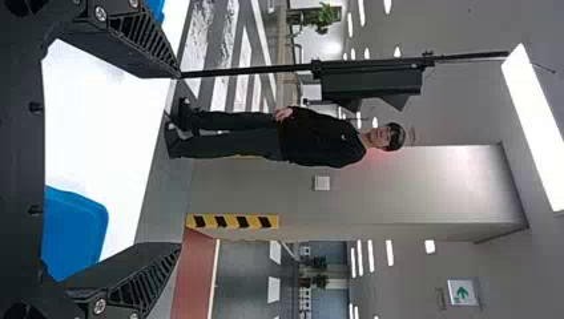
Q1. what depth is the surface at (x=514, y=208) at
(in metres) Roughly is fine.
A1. Roughly 2.2 m from the viewpoint.

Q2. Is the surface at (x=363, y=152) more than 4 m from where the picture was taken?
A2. No

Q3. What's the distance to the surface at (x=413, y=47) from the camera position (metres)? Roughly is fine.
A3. Around 4.5 m.

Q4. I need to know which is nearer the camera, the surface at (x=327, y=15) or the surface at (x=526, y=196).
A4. The surface at (x=526, y=196) is closer to the camera.

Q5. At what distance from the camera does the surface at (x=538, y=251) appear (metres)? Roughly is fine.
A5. It's roughly 2.1 m from the lens.

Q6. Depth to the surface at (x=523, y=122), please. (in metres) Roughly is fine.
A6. Its depth is about 2.1 m.

